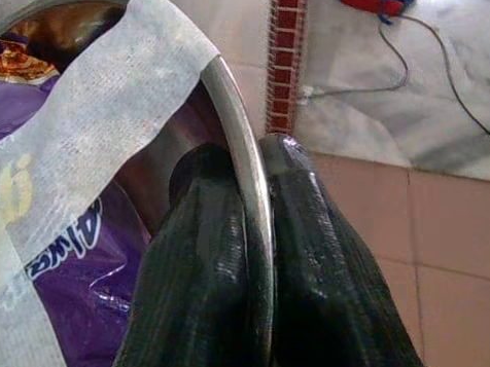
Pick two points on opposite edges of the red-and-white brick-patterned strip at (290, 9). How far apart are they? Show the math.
Real size: about 7.2 cm
Opposite edges: (271, 8), (306, 11)
Apparent size = sqrt((306 - 271)^2 + (11 - 8)^2) = 35 px
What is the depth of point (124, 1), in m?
0.11
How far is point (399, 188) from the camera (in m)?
1.03
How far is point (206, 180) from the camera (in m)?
0.08
